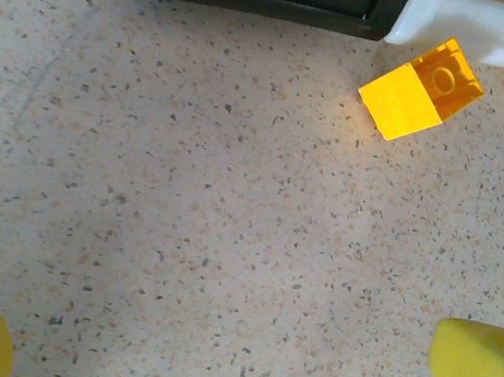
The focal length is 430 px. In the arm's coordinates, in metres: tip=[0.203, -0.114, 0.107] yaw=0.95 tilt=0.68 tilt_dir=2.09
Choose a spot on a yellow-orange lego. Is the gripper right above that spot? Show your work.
Yellow-orange lego: pixel (407, 101)
Where the gripper would land: (148, 290)
Error right in the picture ≈ 0.116 m
Error up in the picture ≈ 0.087 m
Picture right, in the arm's axes = (cos(yaw), sin(yaw)) = (cos(0.95), sin(0.95)) = (0.582, 0.813)
Picture up, in the arm's axes = (-sin(yaw), cos(yaw)) = (-0.813, 0.582)
Move = error right × picture right + error up × picture up = 0.116 × (0.582, 0.813) + 0.087 × (-0.813, 0.582) = (-0.003, 0.145) m
Target = tip + move = (0.203, -0.114) + (-0.003, 0.145) = (0.200, 0.031) m
Distance to move = √((-0.003)² + 0.145²) = 0.145 m
Lined up (within 0.02 m)? 0.145 ≥ 0.02, so no
